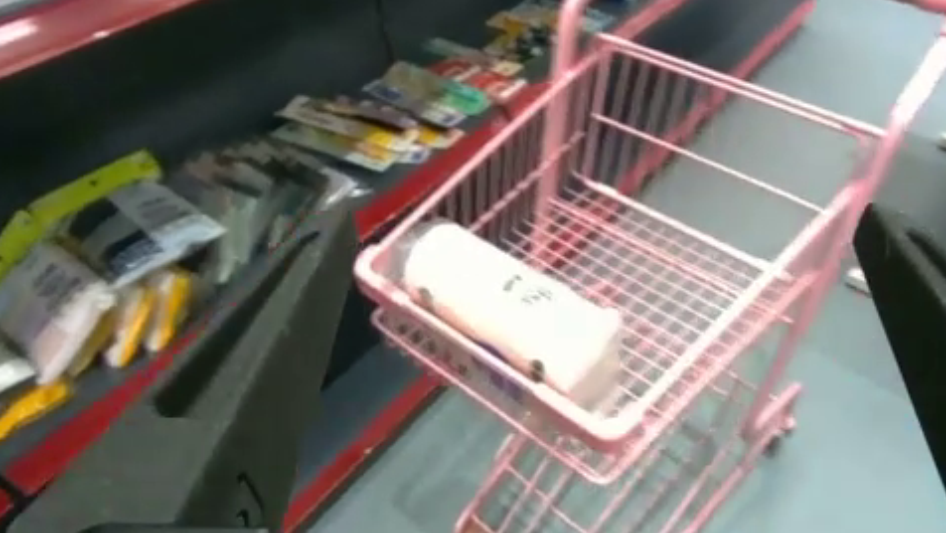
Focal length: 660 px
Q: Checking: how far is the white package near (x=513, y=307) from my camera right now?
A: 54.2 cm
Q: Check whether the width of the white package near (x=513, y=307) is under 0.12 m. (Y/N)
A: Y
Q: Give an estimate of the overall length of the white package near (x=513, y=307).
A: 21.4 cm
